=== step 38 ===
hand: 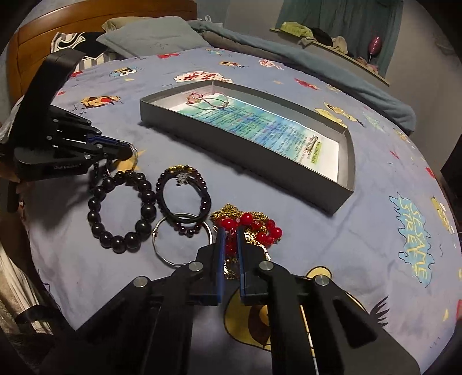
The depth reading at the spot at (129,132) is nine inches.
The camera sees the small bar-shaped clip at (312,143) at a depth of ten inches.
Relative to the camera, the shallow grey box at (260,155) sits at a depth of seven inches.
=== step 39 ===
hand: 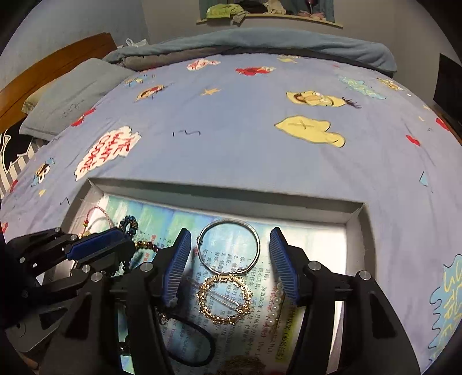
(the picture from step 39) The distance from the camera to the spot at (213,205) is six inches.
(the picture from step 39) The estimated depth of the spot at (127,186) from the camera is seven inches.
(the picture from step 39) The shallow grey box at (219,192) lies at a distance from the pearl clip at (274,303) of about four inches.
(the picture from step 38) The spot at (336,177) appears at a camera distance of eight inches.
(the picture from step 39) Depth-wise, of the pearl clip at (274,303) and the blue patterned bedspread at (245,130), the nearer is the pearl clip.
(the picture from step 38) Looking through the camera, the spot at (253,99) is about thirteen inches away.
